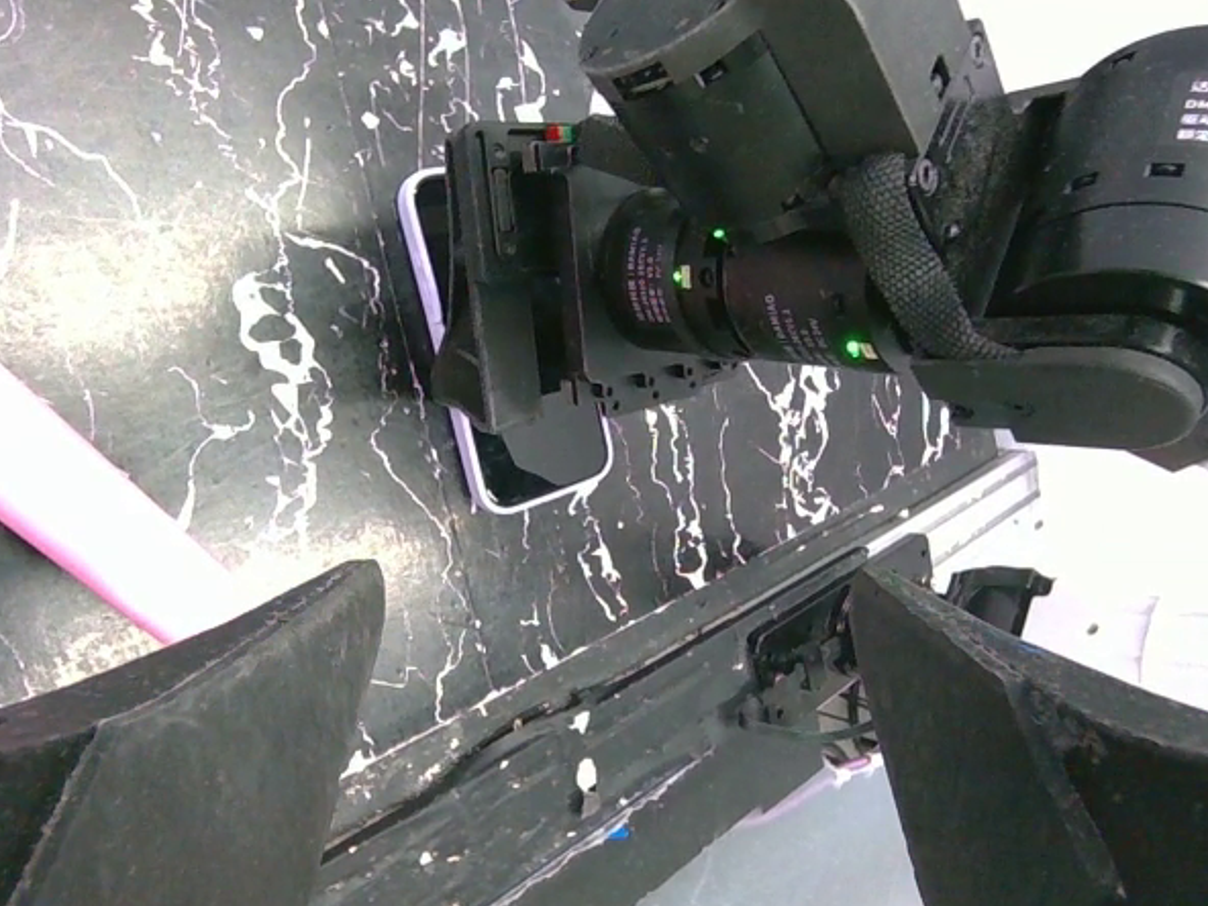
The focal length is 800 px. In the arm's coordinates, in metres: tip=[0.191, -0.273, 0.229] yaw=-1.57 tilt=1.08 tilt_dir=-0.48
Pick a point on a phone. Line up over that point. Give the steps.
Phone: at (529, 466)
Where the gripper would land: (261, 541)
Offset right in the picture ≈ 0.114 m
Offset up in the picture ≈ 0.033 m
Picture right, in the arm's axes = (cos(yaw), sin(yaw)) = (cos(-1.57), sin(-1.57)) = (0.001, -1.000)
Picture up, in the arm's axes = (-sin(yaw), cos(yaw)) = (1.000, 0.001)
Move = offset right · picture right + offset up · picture up = 0.114 · (0.001, -1.000) + 0.033 · (1.000, 0.001) = (0.033, -0.114) m
New position = tip + move = (0.191, -0.273) + (0.033, -0.114) = (0.224, -0.387) m
Distance to move = √(0.033² + (-0.114)²) = 0.119 m
Lined up before the move (within 0.02 m)? 0.119 ≥ 0.02, so no
